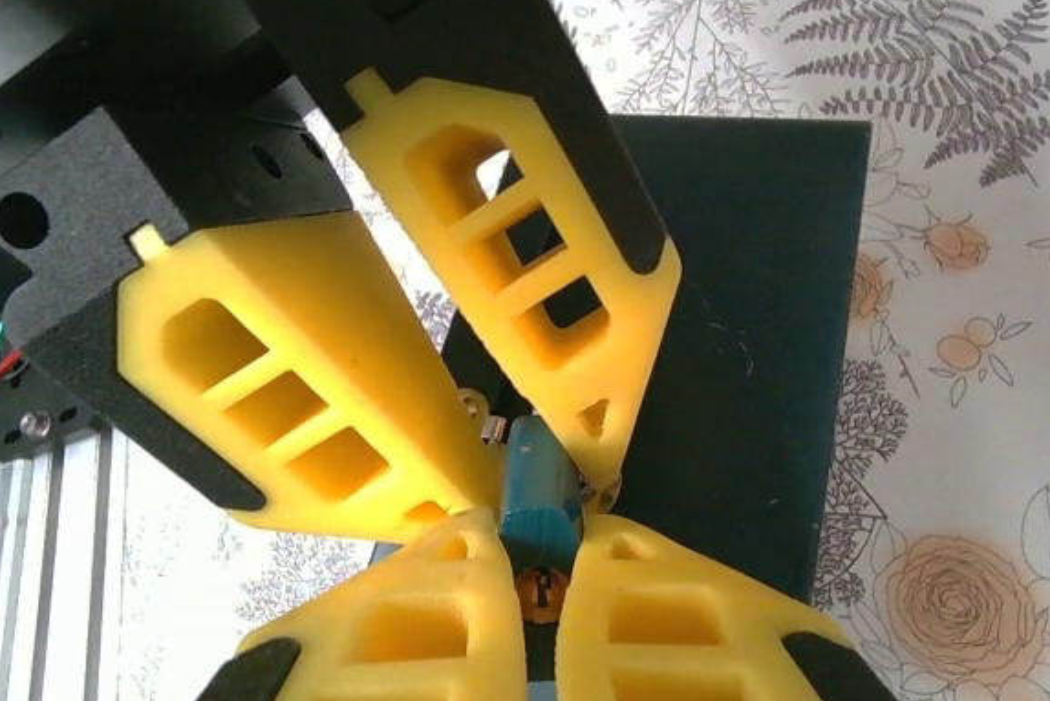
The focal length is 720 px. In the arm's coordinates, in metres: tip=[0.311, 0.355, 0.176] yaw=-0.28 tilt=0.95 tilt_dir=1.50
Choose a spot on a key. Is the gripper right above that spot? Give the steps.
Key: pixel (535, 588)
Where the gripper would land: (677, 603)
Offset right in the picture ≈ 0.003 m
Offset up in the picture ≈ -0.004 m
Picture right, in the arm's axes = (cos(yaw), sin(yaw)) = (cos(-0.28), sin(-0.28)) = (0.961, -0.276)
Picture up, in the arm's axes = (-sin(yaw), cos(yaw)) = (0.276, 0.961)
Move = offset right * picture right + offset up * picture up = 0.003 * (0.961, -0.276) + (-0.004) * (0.276, 0.961) = (0.002, -0.005) m
Target = tip + move = (0.311, 0.355) + (0.002, -0.005) = (0.313, 0.350) m
Distance to move = sqrt(0.002^2 + (-0.005)^2) = 0.005 m
Lined up (within 0.02 m)? 0.005 < 0.02, so yes
